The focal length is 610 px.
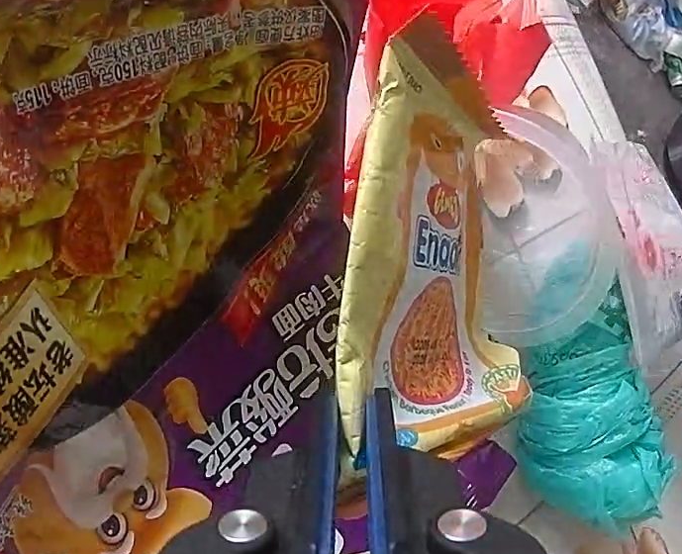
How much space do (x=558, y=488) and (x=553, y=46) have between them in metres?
0.225

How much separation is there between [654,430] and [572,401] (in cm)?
3.7

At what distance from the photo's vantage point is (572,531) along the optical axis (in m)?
0.230

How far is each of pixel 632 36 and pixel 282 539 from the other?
144.3 centimetres

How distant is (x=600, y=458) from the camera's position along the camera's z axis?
202 millimetres

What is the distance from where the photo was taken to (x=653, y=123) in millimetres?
1203

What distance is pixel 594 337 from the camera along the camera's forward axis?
7.90 inches

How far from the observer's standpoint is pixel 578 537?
0.231 m

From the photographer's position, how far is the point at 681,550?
0.260 metres

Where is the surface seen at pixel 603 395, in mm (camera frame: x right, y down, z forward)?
(93, 43, 201)

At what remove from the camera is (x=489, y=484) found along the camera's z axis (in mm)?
209

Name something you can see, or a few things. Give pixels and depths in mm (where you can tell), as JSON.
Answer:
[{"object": "yellow Enaak snack packet", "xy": [416, 265]}, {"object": "red wrapper", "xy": [450, 18]}, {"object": "crumpled teal bag", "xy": [589, 433], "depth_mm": 201}, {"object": "big purple noodle bag", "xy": [33, 226]}, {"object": "clear plastic lid", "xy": [539, 226]}]

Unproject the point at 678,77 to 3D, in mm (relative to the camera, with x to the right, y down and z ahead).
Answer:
(816, -480, 1254)

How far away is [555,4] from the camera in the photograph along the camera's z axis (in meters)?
0.310
